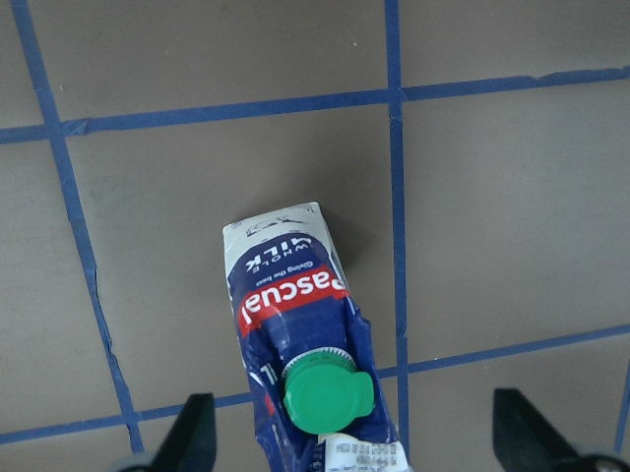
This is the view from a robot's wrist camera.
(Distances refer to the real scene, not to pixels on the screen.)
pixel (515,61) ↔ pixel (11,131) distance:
14.1 inches
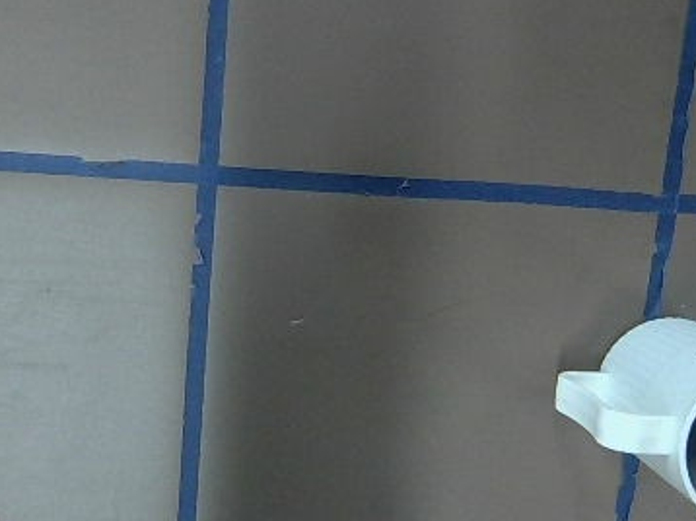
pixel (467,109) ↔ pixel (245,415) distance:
7.7 inches
